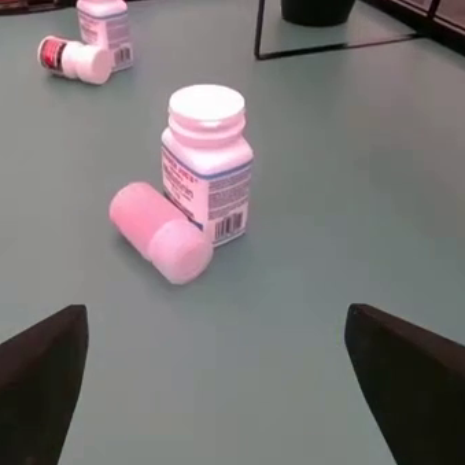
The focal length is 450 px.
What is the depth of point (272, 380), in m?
0.207
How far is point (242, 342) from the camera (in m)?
0.223
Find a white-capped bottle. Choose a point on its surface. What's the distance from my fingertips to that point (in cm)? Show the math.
Where the fingertips would meet: pixel (216, 319), depth ≈ 10.9 cm
White-capped bottle: pixel (109, 29), depth ≈ 41.9 cm
Ahead = object depth - fingertip depth = 41.9 - 10.9 = 31.0 cm
Right of the fingertips ≈ -7.1 cm
Down from the fingertips ≈ -22.2 cm
Straight-line distance = √(ahead² + right² + down²) = √(31.0² + (-7.1)² + (-22.2)²) = 38.8 cm
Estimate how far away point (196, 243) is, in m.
0.234
